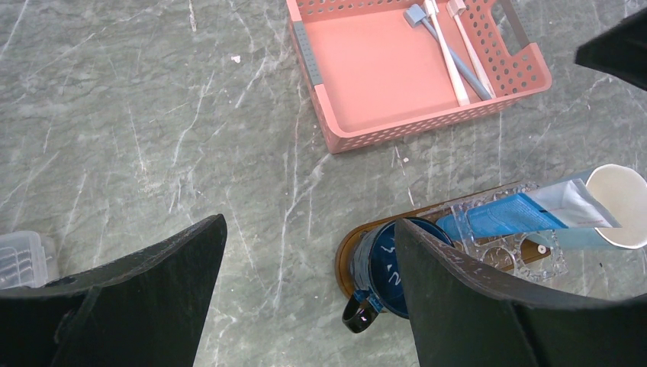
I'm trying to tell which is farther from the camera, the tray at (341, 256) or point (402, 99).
point (402, 99)
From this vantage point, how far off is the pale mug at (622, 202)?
13.2 inches
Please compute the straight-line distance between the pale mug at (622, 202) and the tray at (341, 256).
11.6 inches
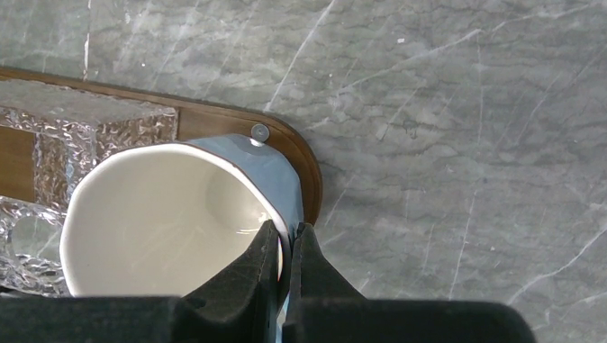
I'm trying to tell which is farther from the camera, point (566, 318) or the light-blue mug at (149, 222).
point (566, 318)
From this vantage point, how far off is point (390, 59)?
9.8 inches
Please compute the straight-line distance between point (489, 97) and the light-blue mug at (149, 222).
8.3 inches
